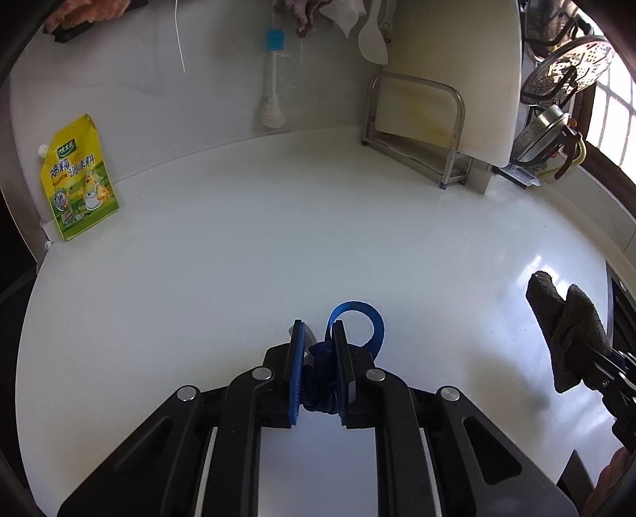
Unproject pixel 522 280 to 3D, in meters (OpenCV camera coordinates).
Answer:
(0.240, 0.017, 0.211)

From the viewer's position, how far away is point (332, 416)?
0.417 feet

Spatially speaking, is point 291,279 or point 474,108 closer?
point 291,279

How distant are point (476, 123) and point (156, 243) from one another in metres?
0.446

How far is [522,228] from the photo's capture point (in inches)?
11.58

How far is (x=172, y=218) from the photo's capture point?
0.879 ft

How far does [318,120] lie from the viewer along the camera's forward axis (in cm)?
40.5

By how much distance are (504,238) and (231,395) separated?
358mm

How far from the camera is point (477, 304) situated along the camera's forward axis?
189 mm

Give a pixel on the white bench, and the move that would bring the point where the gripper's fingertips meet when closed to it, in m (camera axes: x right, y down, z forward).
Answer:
(278,238), offset (-0.040, -0.062, 0.111)

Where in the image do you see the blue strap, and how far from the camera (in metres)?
[318,371], 0.100 metres

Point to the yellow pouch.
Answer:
(77,179)

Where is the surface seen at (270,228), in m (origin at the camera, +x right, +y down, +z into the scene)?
(-0.051, -0.040, 0.254)

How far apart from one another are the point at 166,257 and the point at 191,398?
0.202 meters

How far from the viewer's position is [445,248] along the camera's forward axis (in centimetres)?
24.2

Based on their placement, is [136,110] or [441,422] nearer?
[441,422]

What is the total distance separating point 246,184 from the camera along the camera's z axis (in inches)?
12.87

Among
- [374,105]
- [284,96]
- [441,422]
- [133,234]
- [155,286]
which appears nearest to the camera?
[441,422]

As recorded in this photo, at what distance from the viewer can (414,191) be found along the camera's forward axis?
13.11 inches

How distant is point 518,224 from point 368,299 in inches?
12.77
